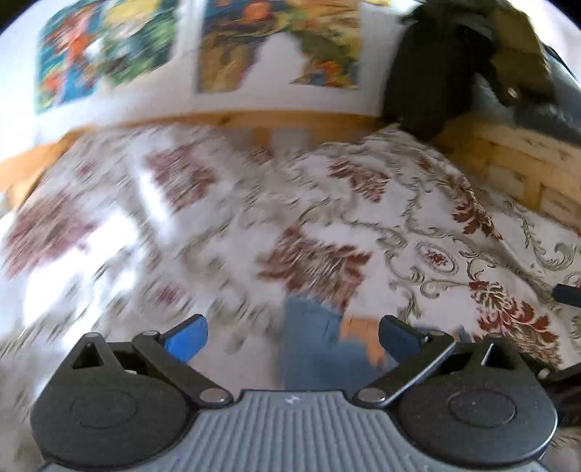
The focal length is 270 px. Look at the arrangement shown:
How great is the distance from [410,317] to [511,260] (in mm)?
263

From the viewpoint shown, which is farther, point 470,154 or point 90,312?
point 470,154

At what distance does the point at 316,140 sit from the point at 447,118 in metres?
0.399

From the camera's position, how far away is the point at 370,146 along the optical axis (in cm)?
67.3

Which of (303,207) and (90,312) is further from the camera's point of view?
(303,207)

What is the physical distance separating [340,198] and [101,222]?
426 mm

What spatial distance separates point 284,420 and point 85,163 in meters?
0.547

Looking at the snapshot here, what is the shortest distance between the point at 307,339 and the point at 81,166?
0.494m

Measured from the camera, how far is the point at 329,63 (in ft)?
2.353

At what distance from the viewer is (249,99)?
0.711m

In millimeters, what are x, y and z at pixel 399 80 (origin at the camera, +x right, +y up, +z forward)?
(307, 496, 619)

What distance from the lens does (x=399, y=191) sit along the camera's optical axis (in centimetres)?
54.1

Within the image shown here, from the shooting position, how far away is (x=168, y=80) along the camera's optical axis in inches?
23.77

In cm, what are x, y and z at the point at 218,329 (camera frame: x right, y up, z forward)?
(-7.8, -8.1, 26.8)

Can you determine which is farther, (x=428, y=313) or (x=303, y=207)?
(x=303, y=207)

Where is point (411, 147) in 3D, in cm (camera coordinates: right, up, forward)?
(29.2, 25.8, 58.8)

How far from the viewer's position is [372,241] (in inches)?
17.25

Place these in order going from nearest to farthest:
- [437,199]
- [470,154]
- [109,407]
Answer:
[109,407] < [437,199] < [470,154]

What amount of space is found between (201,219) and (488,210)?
1.817ft

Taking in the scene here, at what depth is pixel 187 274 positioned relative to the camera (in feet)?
1.099

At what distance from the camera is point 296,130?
0.747 metres

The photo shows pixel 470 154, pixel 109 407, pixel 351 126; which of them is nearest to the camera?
pixel 109 407

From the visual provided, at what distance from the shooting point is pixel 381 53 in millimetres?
732
